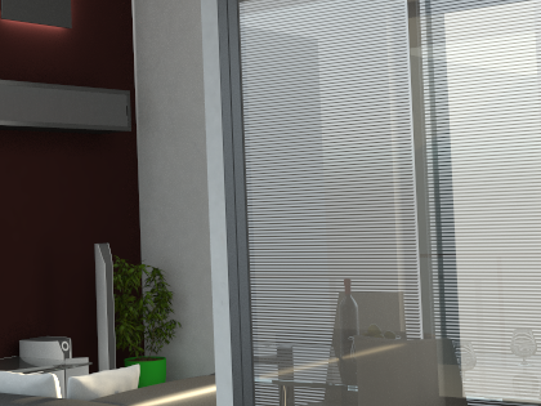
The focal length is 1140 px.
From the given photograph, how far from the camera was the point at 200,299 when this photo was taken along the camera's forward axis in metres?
8.59

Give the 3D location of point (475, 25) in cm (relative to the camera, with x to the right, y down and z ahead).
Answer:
(42, -36, 237)

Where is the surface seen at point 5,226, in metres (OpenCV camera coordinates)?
(-1.83, 0.16, 7.78)

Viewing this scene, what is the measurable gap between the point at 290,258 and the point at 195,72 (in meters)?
6.08

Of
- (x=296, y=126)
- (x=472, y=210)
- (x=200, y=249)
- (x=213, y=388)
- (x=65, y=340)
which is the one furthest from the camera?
(x=200, y=249)

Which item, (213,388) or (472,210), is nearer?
(472,210)

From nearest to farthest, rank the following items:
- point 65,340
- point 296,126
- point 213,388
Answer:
1. point 296,126
2. point 213,388
3. point 65,340

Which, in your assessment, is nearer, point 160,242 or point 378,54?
point 378,54

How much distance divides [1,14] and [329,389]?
5789 mm

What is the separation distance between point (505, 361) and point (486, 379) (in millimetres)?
58

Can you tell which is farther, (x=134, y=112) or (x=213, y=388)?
(x=134, y=112)

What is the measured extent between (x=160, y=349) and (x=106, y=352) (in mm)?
651

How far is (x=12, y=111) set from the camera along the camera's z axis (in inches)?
294

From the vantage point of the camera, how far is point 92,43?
8.54 meters

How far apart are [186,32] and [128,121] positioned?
2.75 feet

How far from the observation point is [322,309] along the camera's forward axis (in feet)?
8.50

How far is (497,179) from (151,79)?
6.70 metres

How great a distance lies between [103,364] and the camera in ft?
26.0

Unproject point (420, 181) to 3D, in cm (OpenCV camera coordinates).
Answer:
(32, -5, 244)

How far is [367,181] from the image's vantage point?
8.26ft

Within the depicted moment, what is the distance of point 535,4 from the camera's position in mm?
2294

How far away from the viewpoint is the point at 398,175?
247 cm

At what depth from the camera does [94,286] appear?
849 cm
